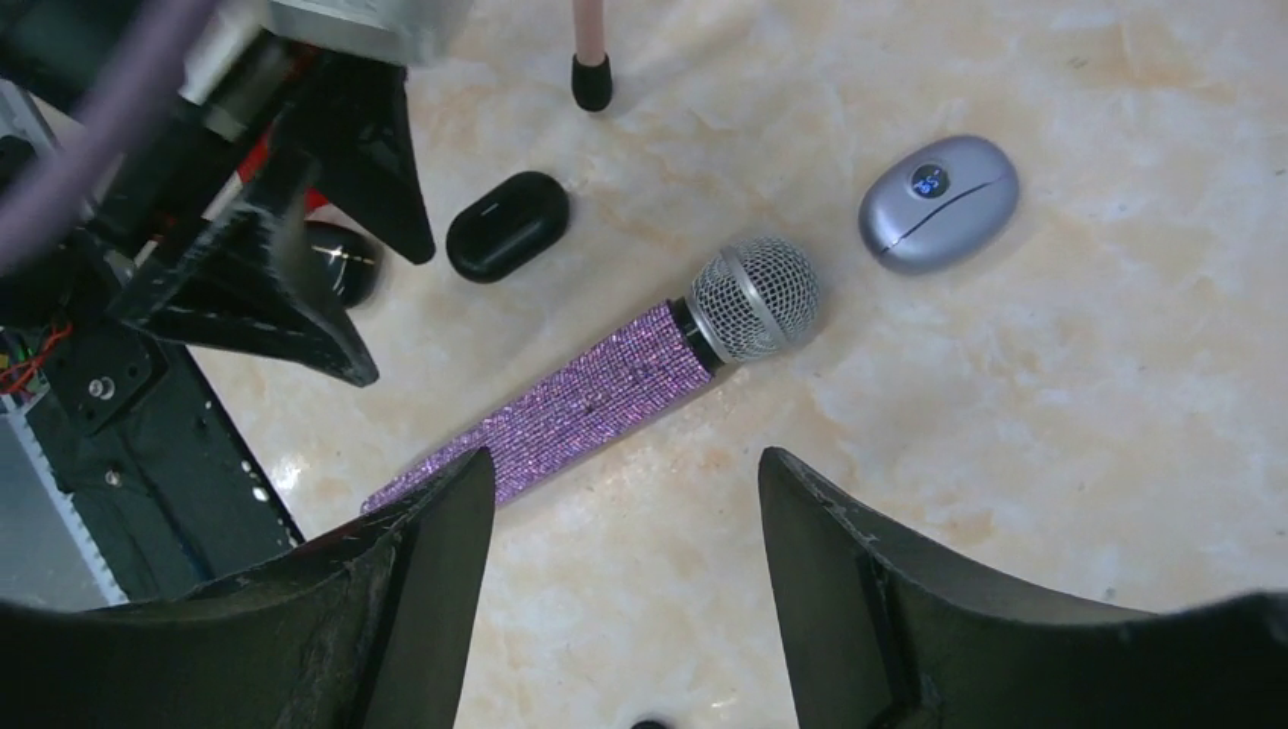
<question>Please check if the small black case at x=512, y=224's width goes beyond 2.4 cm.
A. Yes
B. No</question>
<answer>A.</answer>
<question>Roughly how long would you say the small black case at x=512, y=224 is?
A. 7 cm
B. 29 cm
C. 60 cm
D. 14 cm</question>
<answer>A.</answer>
